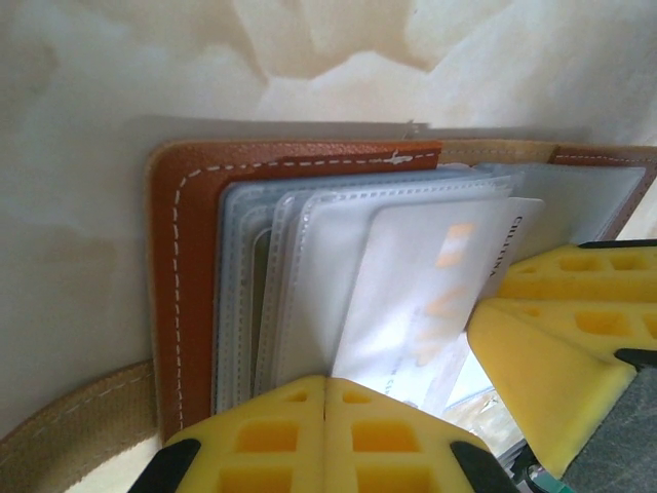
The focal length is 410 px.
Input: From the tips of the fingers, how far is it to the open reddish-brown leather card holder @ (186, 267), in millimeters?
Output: 49
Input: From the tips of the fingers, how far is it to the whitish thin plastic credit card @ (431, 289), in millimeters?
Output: 35
